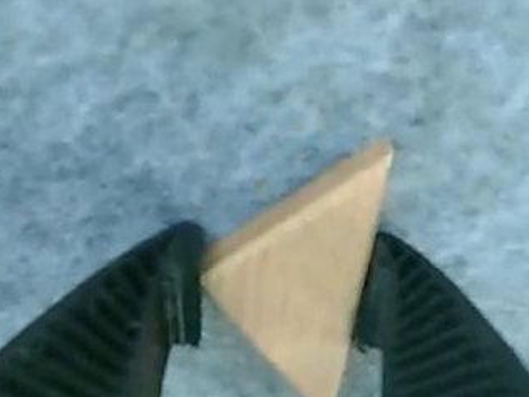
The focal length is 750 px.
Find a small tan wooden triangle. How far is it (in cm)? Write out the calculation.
Position in the image: (285, 277)
Opposite edges: (209, 248), (363, 283)
Size in pixels = sqrt((363 - 209)^2 + (283 - 248)^2) = 158 px
True size: about 2.2 cm
Distance from the camera = focal length * true size / size in pixels = 750 * 2.2 / 158 = 10.4 cm
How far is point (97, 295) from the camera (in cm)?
9.8
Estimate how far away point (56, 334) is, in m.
0.093
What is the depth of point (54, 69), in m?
0.097
